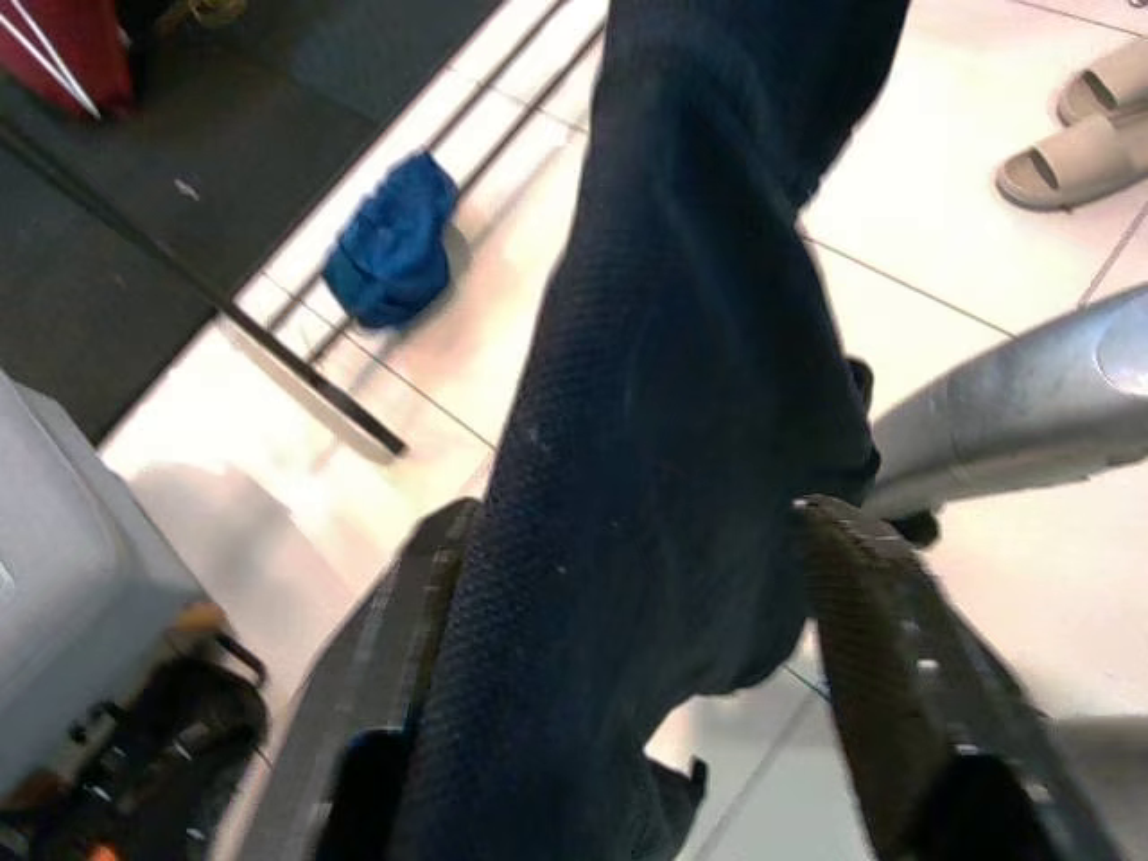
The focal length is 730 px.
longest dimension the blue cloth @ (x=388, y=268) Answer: 0.251 m
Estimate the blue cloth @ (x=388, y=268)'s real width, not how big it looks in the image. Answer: 0.164 m
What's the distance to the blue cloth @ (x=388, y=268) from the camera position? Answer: 1.054 m
